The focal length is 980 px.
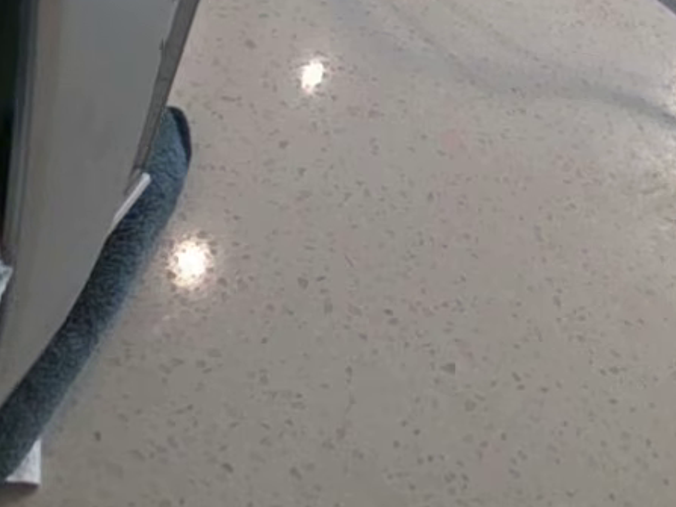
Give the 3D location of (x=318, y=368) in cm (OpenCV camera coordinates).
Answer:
(-0.8, 3.7, 32.2)

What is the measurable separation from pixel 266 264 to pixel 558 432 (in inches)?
4.53

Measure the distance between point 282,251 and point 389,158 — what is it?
7.1 centimetres

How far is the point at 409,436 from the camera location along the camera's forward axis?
319mm

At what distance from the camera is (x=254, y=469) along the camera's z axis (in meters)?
0.292

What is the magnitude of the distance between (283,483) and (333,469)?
0.017 m

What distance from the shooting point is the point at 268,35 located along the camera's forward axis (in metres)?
0.410

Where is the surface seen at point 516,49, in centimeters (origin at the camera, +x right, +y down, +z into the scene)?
(8.2, -9.6, 46.3)

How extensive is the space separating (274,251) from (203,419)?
0.237 feet

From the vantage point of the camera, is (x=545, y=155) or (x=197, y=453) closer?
(x=197, y=453)

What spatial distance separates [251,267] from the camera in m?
0.336

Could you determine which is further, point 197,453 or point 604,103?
point 604,103

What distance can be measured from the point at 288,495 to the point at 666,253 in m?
0.208

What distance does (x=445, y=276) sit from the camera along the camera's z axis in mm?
365

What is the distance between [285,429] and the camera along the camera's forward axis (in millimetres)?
304

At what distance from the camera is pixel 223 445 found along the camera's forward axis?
0.293 meters

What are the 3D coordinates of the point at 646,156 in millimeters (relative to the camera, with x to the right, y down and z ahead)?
(137, -44, 450)

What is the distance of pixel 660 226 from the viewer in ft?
1.396

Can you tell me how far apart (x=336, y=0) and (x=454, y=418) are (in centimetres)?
20.4

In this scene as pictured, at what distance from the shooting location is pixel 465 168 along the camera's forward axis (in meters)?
0.402
